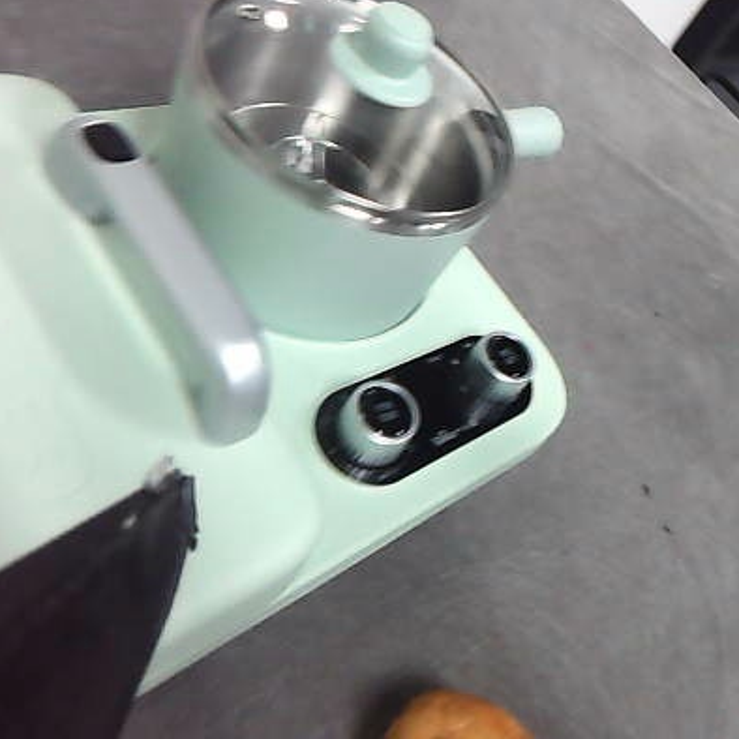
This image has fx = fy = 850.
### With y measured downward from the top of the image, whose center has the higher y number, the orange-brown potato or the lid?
the orange-brown potato

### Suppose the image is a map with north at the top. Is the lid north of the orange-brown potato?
yes

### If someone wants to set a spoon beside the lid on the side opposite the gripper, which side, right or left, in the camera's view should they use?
left

